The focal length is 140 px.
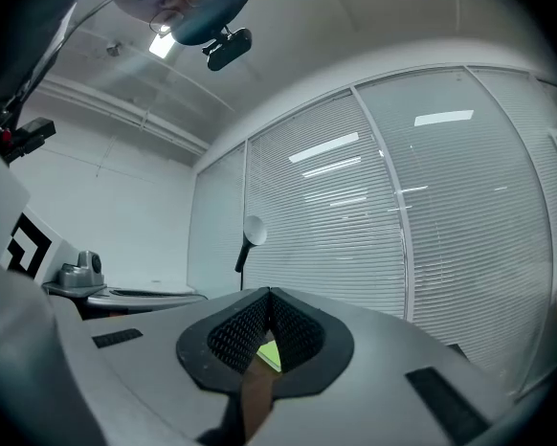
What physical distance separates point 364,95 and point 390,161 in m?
0.583

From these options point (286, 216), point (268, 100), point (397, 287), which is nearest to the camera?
point (397, 287)

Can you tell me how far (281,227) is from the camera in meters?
0.960

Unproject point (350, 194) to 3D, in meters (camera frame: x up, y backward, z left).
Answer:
(0.152, -0.746, -0.399)

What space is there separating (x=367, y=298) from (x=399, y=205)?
47.3 centimetres

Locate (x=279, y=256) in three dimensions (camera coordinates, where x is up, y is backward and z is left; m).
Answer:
(-0.215, -0.931, -0.010)

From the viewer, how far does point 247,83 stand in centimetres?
150.2

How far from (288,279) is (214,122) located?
8.064ft

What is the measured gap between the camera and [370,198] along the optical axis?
2.241 feet

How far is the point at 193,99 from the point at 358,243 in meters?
2.749

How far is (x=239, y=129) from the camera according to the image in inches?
56.77

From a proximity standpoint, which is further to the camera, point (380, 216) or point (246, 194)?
point (246, 194)

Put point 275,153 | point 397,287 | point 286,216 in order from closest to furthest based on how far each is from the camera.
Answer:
point 397,287
point 286,216
point 275,153

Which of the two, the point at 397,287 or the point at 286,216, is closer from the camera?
the point at 397,287

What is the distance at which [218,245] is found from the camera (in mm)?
1297

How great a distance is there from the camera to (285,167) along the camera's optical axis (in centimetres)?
102.8

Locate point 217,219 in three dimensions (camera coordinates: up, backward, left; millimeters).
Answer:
(30, -1369, 605)

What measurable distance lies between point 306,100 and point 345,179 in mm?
841

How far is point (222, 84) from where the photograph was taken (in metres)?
1.473

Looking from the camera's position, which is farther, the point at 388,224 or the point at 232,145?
the point at 232,145

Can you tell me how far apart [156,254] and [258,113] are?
2.001 metres

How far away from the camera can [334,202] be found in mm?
792

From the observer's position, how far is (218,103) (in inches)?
68.89
